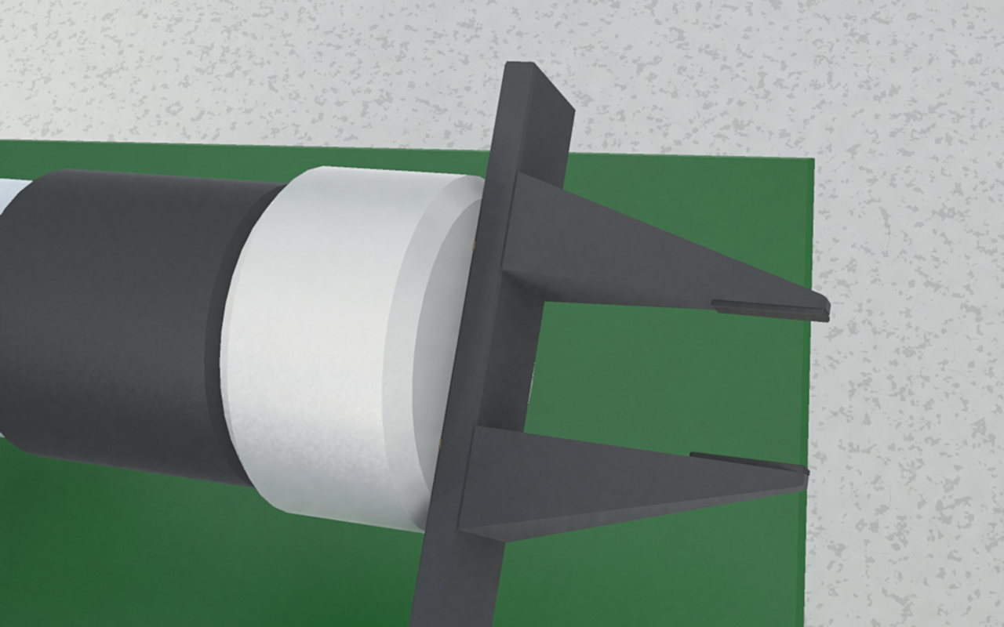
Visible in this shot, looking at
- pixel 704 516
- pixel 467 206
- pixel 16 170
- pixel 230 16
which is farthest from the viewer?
pixel 230 16

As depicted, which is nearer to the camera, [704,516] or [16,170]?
[704,516]

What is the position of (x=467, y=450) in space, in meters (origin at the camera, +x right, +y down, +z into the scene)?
(-0.006, 0.022, 0.259)

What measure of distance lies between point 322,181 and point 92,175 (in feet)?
0.169

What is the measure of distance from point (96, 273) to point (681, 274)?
0.327 feet

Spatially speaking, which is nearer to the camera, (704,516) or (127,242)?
(127,242)

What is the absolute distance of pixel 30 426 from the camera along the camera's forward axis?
0.286m

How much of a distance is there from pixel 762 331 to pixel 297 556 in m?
0.127

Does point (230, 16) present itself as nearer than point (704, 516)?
No

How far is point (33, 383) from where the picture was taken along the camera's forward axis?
10.95 inches

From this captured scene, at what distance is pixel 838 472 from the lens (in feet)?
4.197

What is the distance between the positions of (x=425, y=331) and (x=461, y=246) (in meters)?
0.018

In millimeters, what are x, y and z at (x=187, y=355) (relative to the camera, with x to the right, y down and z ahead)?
(-52, 7, 264)

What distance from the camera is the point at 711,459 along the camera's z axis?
0.826 ft

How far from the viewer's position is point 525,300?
0.276m

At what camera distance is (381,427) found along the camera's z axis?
0.249 m

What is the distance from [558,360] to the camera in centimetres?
39.7

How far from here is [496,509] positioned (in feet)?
0.840

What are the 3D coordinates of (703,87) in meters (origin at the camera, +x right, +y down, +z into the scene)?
(0.188, -0.212, 1.482)

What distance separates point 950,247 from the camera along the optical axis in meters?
1.367

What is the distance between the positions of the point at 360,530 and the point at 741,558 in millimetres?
91

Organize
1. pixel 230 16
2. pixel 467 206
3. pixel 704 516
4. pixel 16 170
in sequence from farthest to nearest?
pixel 230 16 > pixel 16 170 > pixel 704 516 > pixel 467 206

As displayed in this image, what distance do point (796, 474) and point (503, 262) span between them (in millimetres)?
59
